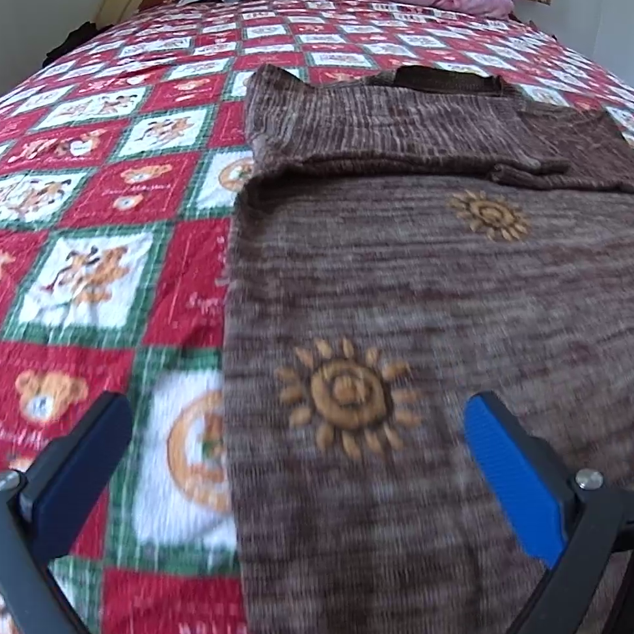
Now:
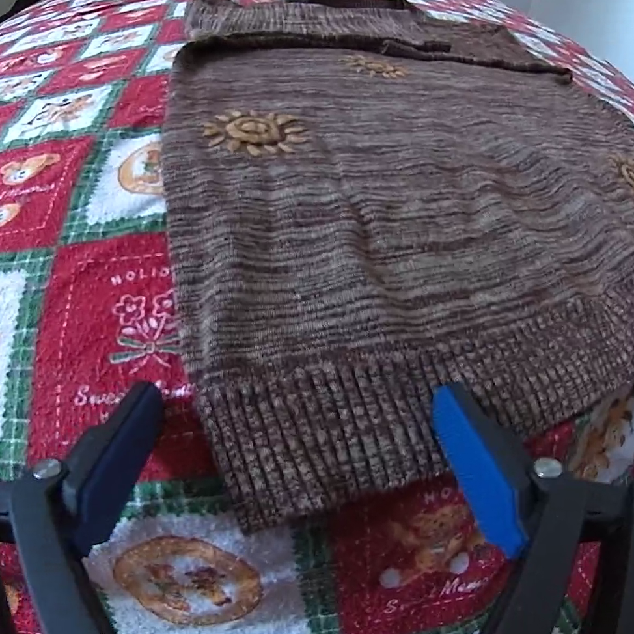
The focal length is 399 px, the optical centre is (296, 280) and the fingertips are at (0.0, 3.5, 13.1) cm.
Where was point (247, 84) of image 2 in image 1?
[335, 267]
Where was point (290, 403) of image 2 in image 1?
out of view
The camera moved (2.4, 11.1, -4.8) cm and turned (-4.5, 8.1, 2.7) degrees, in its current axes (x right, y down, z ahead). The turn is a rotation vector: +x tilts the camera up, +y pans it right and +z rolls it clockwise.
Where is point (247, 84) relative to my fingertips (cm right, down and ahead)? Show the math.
Match in image 1: (335, 267)
Lens distortion: too large to triangulate
Depth ≈ 25.0 cm
Right of the camera ≈ -3.3 cm
Down from the camera ≈ -13.5 cm
Offset = (right, down, depth) - fingertips = (-3.3, -13.5, 25.0) - (0.0, 3.5, 13.1) = (-3.3, -17.0, 11.9) cm
Would the fingertips close on that exact spot? no
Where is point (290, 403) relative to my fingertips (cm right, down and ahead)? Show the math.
Match in image 1: out of view, so can't triangulate
Depth ≈ 11.1 cm
Right of the camera = (x - centre x) × depth / focal length = (290 - 296) × 11.1 / 399 = -0.2 cm
Down from the camera = (y - centre y) × depth / focal length = (403 - 280) × 11.1 / 399 = 3.4 cm
Offset = (right, down, depth) - fingertips = (-0.2, 3.4, 11.1) - (0.0, 3.5, 13.1) = (-0.2, -0.1, -2.0) cm
Would the fingertips close on that exact spot? yes
